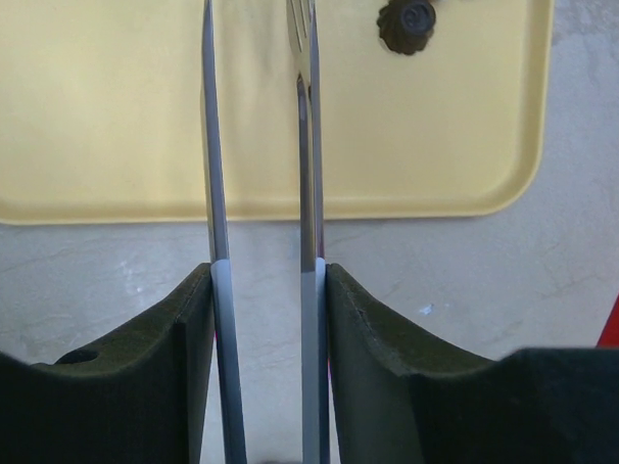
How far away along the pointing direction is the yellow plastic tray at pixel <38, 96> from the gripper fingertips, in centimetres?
10.9
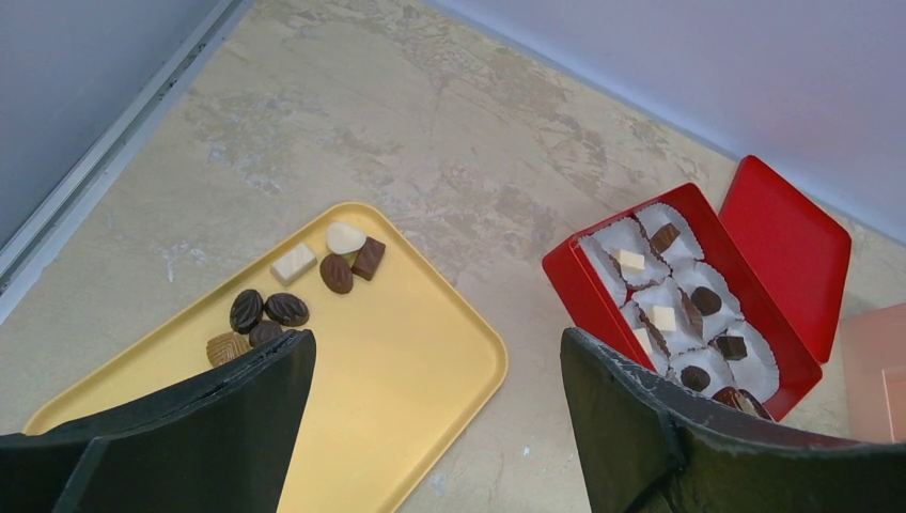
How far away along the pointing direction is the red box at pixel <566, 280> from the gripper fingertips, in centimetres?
21.2
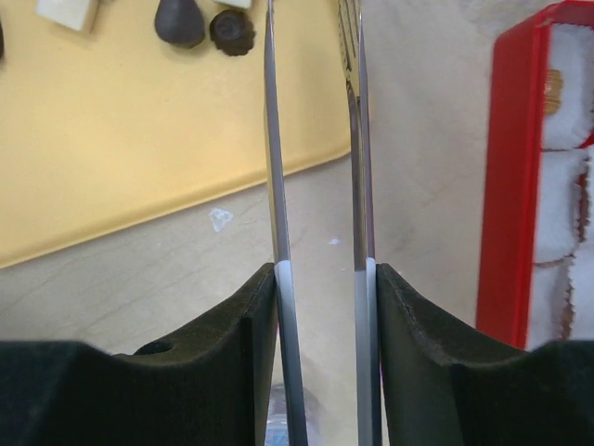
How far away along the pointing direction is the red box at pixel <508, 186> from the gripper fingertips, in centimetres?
11.0
